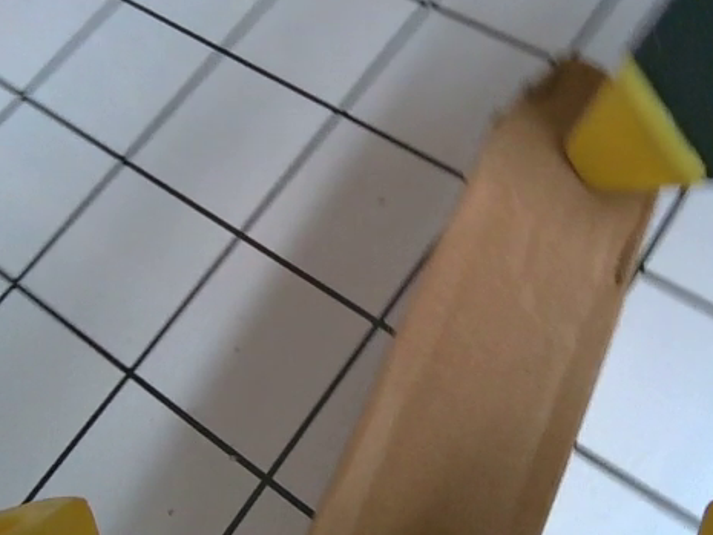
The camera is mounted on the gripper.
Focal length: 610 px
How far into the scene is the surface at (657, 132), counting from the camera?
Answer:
13.6 cm
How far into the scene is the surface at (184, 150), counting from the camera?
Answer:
39.3 cm
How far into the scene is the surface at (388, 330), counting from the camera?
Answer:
32.6 cm
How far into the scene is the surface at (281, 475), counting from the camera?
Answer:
30.4 cm
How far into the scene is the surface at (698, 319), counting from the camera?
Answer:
30.0 cm
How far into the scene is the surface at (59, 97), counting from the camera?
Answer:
42.6 cm
